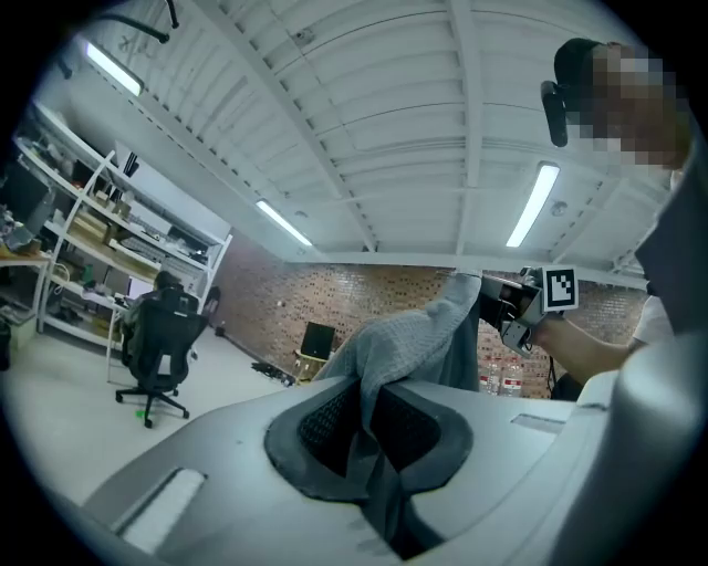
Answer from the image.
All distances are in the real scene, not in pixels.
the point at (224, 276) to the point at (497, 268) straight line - 7.6 m
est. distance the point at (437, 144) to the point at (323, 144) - 1.1 m
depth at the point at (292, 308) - 3.3 m
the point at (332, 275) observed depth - 3.2 m
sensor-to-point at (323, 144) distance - 1.4 m
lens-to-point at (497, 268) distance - 2.1 m
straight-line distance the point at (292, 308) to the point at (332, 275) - 1.1 m
